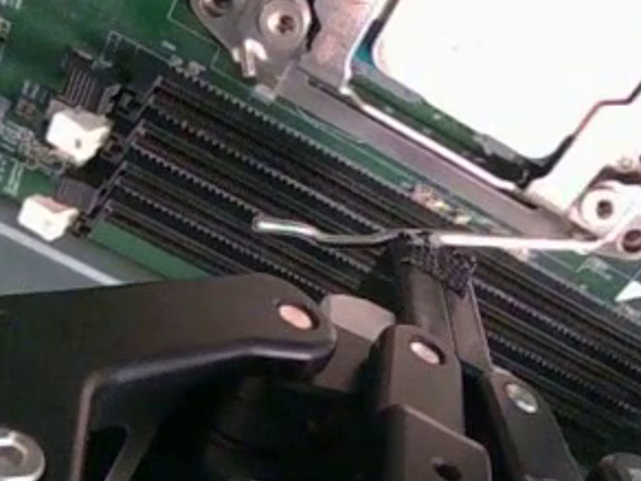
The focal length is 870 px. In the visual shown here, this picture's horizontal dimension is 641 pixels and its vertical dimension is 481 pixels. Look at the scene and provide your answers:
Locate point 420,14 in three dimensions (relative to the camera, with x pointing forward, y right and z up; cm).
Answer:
(15.2, 1.7, 3.8)

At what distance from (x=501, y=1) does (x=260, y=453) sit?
0.087 m

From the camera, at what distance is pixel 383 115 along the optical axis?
6.52 inches

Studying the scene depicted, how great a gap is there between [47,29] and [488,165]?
88 millimetres

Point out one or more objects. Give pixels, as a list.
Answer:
- thin wire locking lever (310, 229)

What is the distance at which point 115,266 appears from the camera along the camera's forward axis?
0.640 feet

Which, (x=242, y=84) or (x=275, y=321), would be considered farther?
(x=242, y=84)

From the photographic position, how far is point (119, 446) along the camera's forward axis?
0.094 meters

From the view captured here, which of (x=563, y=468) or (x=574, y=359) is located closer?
(x=563, y=468)

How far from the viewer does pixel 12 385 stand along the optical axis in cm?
8.0

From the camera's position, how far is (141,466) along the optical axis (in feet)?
0.338

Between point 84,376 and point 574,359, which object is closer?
point 84,376

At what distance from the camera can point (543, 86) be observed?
0.511 ft

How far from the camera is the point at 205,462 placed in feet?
0.345

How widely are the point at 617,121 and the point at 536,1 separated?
2.7cm

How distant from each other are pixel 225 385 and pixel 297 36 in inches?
3.03

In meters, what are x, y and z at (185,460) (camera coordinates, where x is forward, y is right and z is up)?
(0.105, -0.017, -0.027)

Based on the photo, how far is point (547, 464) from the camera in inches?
4.24
